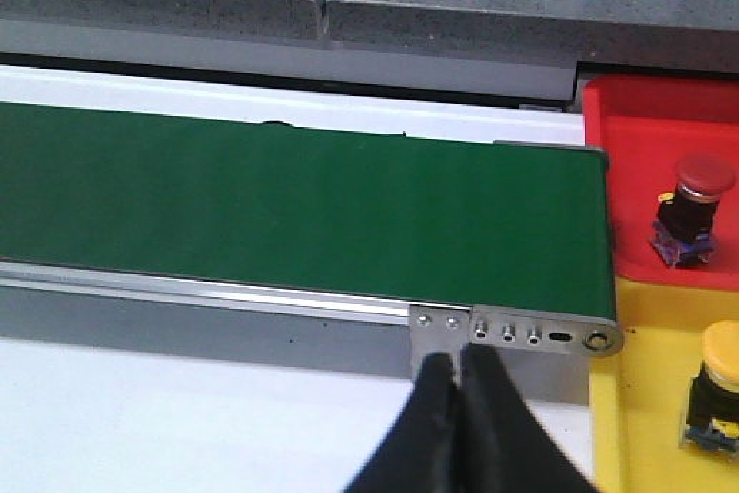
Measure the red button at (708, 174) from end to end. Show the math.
True size ≈ 3.5 cm
Edges: (676, 174), (735, 174)
Size in pixels = 735 - 676 = 59 px
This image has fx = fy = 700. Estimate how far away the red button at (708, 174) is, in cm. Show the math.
Depth = focal length · true size / size in pixels = 700 · 3.5 / 59 = 41.5 cm
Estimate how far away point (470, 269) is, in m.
0.39
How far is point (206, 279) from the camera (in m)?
0.39
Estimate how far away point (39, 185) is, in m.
0.44
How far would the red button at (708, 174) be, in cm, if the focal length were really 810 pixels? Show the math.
Depth = focal length · true size / size in pixels = 810 · 3.5 / 59 = 48.1 cm
